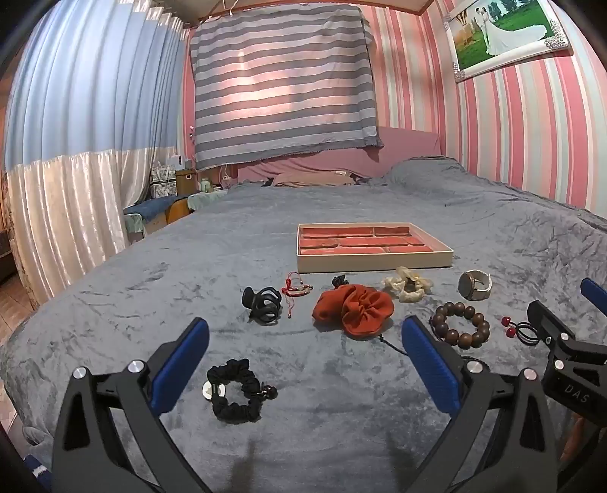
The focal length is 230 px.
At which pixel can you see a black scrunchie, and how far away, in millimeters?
(235, 390), 196 millimeters

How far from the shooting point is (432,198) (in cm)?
110.7

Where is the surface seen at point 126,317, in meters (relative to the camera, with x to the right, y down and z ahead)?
(-0.289, 0.113, 0.287)

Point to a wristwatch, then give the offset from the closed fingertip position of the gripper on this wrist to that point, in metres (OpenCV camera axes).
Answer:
(474, 284), offset (0.287, 0.027, 0.186)

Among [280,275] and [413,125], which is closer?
[280,275]

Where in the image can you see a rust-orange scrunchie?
(354, 309)

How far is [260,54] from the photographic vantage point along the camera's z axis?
1.635m

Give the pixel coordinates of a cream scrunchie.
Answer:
[408,288]

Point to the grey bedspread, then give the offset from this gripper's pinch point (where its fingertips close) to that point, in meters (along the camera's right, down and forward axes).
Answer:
(341, 417), offset (0.033, 0.114, 0.035)

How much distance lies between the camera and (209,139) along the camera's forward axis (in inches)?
77.10

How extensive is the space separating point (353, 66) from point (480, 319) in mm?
2272

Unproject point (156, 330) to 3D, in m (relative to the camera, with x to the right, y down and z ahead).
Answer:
(-0.210, 0.116, 0.270)

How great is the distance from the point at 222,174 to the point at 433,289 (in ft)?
7.243

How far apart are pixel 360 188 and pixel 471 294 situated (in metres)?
1.376

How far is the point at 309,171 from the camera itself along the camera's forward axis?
80.32 inches

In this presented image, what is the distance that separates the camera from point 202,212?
1.047 meters

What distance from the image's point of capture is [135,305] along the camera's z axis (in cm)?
32.2

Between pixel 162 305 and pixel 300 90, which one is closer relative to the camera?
pixel 162 305

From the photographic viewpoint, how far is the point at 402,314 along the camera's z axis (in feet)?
0.991

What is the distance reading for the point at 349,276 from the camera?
0.418 meters

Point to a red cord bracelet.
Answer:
(295, 290)

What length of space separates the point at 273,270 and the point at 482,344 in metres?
0.382

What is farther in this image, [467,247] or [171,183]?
[171,183]
